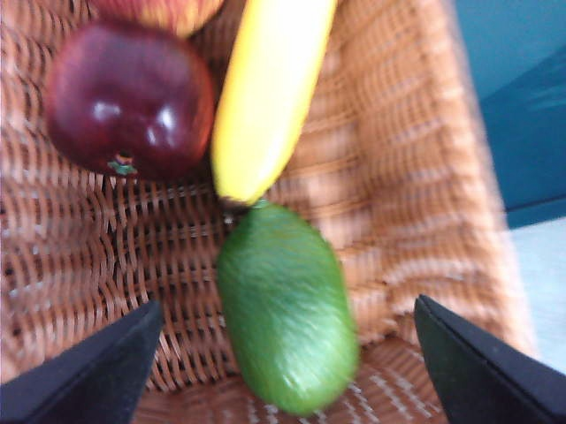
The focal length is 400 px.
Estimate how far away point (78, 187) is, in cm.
18.1
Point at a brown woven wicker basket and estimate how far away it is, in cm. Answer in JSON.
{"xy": [398, 177], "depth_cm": 19.2}
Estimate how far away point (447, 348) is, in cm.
10.0
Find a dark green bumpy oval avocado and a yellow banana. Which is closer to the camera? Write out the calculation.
Dark green bumpy oval avocado: pixel (288, 309), depth ≈ 14.7 cm
Yellow banana: pixel (266, 97), depth ≈ 16.9 cm
Compare the depths: 14.7 < 16.9
Closer to the camera: dark green bumpy oval avocado
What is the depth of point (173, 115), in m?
0.155
